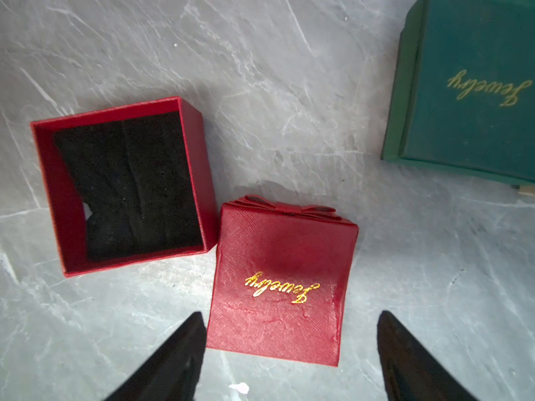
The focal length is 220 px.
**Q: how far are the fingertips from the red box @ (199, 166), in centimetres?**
The distance from the fingertips to the red box @ (199, 166) is 9.6cm.

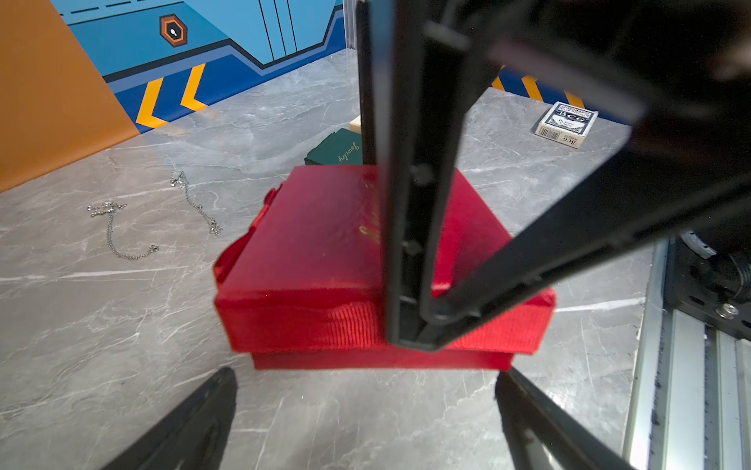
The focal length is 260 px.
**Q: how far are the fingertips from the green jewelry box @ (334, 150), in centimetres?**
The distance from the fingertips to the green jewelry box @ (334, 150) is 30.1cm.

